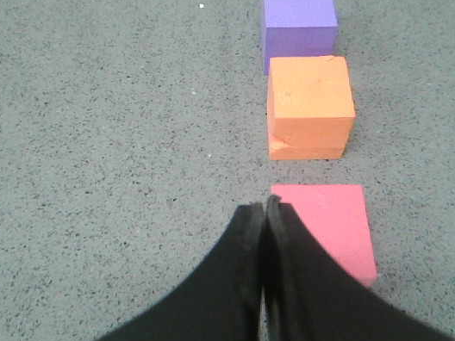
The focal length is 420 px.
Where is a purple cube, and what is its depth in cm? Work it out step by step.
Position in the image: (298, 11)
Opposite edges: (261, 27), (337, 27)
Size in pixels = 337 - 261 = 76 px
Real size ~ 6.4 cm
Distance = focal length * real size / size in pixels = 420 * 6.4 / 76 = 35.4 cm
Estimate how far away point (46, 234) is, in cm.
31.1
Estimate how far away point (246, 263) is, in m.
0.085
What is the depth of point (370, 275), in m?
0.242
